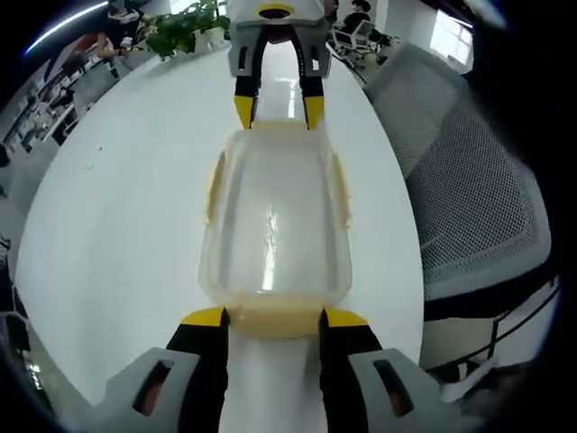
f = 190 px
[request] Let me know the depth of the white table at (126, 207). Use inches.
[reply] About 7.8 inches.
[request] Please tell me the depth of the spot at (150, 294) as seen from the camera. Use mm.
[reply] Looks like 153 millimetres.
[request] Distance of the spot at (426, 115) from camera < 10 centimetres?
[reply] No.
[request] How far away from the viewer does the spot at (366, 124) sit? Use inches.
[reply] Roughly 10.3 inches.
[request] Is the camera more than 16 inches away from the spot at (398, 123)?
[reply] No.
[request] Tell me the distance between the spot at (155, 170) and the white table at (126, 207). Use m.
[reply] Somewhere around 0.067 metres.
